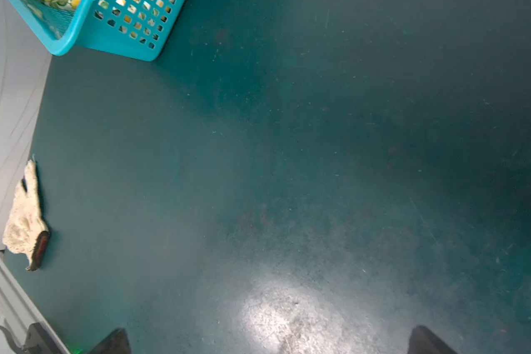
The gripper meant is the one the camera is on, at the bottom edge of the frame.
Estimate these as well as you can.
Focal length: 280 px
Can you tell me how I should move the hand, sideways, vertically and forward or back, to get to the teal basket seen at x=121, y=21 in mm? A rough figure will do. Answer in JSON. Use signs: + is left and down and forward. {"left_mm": 144, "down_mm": -99, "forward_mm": 268}
